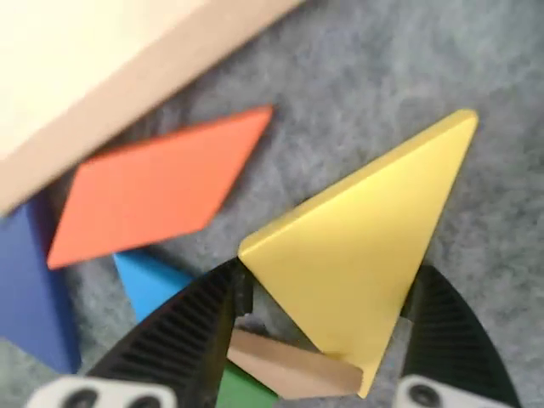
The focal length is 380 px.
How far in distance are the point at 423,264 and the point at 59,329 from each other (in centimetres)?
12.2

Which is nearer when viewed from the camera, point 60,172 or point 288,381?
point 60,172

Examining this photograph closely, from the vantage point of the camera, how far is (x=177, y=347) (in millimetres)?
86

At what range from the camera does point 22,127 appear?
10.0 centimetres

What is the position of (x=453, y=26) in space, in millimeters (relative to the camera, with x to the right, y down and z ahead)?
(44, -41, 92)

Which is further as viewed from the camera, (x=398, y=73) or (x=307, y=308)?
(x=307, y=308)

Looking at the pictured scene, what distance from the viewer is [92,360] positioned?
5.66 inches

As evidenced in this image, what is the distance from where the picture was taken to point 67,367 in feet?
0.451

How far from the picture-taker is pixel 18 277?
0.120m

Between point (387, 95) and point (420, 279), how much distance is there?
5.3 centimetres

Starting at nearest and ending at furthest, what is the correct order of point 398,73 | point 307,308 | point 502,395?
1. point 502,395
2. point 398,73
3. point 307,308

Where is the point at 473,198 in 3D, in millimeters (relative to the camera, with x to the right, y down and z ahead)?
(60, 0, 113)

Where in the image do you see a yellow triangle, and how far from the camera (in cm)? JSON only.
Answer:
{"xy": [357, 246], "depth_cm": 11.1}

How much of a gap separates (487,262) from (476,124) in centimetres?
4.9

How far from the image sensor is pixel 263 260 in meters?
0.113

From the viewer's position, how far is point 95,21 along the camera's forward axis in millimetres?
90

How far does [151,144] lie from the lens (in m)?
0.099

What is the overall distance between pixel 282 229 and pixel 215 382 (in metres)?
0.043
